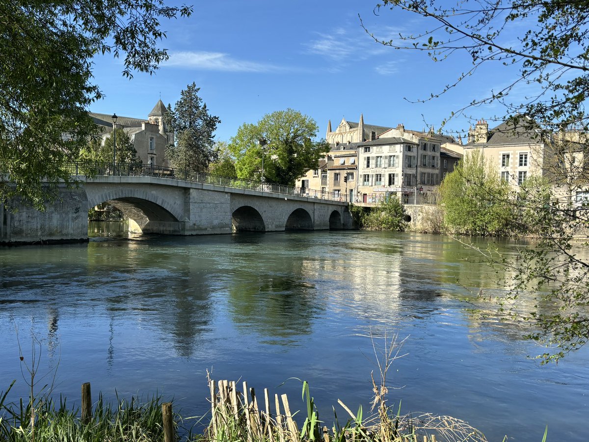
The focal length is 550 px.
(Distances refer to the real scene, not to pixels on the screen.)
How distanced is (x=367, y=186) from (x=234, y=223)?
27.7 m

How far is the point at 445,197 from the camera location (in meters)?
48.7

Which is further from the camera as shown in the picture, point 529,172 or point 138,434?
point 529,172

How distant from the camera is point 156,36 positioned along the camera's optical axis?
9367 mm

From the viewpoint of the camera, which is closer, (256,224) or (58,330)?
(58,330)

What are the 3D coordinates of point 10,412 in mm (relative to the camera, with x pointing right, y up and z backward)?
(-2715, -1828, -5227)

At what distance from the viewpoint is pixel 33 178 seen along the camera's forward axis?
9.41 metres

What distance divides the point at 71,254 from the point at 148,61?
56.8 feet

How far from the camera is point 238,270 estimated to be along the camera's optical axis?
2062 centimetres

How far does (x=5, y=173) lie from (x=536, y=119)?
967 centimetres

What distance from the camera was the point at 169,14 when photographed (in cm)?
940

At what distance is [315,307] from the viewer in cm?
1364

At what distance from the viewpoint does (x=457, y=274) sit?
2066 cm

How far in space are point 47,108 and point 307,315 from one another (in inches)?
275

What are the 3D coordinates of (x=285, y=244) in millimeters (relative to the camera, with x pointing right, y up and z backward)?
(-564, -1478, -33938)

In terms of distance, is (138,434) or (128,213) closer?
(138,434)

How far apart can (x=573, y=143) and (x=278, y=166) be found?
52096mm

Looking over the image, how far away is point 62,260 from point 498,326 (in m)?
17.2

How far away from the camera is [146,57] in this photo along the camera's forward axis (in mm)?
9438

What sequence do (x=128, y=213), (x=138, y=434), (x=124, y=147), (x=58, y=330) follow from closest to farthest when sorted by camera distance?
1. (x=138, y=434)
2. (x=58, y=330)
3. (x=128, y=213)
4. (x=124, y=147)

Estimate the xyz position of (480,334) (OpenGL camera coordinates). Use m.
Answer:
(3.74, -2.28, -10.98)

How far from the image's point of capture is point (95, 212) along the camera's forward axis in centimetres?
6228

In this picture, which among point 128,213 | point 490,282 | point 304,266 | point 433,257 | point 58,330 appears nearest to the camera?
point 58,330
